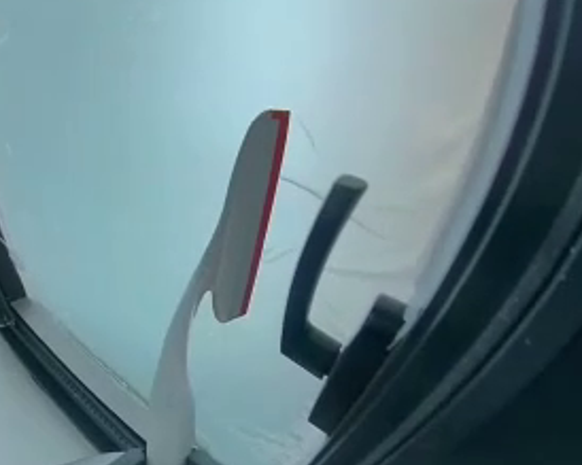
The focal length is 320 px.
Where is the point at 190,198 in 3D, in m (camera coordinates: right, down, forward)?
(-0.073, -0.027, 0.233)

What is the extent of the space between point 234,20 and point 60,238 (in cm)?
38.1

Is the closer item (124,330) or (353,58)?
(353,58)

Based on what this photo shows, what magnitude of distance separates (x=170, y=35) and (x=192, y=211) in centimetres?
12.3

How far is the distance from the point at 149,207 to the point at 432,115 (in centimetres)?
21.5

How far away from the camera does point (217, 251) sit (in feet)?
0.403

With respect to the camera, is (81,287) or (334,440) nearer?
(334,440)

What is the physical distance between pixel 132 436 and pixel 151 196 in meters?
0.432

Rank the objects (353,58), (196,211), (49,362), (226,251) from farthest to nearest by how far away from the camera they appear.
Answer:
(49,362) > (196,211) > (353,58) > (226,251)

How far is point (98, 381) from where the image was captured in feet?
1.577

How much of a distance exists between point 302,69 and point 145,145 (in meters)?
0.137

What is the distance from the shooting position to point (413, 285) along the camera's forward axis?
17.7cm

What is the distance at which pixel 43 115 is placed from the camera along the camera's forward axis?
282 mm

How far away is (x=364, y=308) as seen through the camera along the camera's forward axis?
19.3 centimetres

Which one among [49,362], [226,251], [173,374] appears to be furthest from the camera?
[49,362]

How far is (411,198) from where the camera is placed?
162mm

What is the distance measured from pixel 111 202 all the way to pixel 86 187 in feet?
0.147

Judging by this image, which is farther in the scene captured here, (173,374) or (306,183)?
(306,183)

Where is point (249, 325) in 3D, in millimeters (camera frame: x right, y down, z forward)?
(-31, 74, 250)

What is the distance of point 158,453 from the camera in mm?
79

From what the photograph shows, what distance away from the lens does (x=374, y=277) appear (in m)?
0.183

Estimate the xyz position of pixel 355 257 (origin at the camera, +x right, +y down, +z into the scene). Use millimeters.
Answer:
(36, 14, 185)

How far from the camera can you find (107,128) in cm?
24.5
